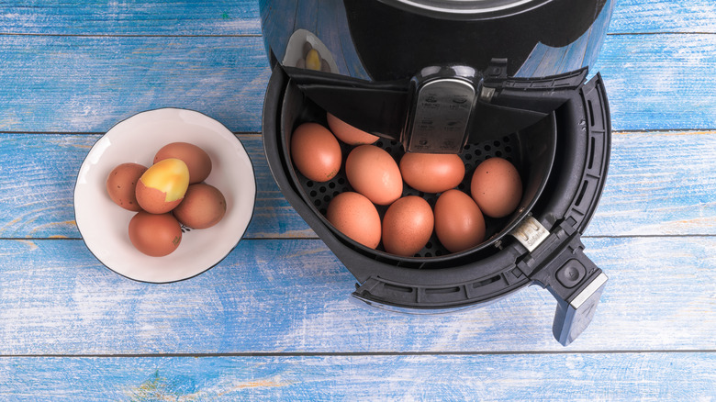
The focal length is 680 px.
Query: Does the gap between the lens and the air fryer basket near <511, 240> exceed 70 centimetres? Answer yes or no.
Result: no
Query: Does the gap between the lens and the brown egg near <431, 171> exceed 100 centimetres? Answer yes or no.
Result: no
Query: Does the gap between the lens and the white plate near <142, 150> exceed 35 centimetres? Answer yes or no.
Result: yes
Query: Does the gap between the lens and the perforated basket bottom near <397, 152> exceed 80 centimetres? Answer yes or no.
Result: no
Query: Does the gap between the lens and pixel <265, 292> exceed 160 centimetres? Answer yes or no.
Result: no
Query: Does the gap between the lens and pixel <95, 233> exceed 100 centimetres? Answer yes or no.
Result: no
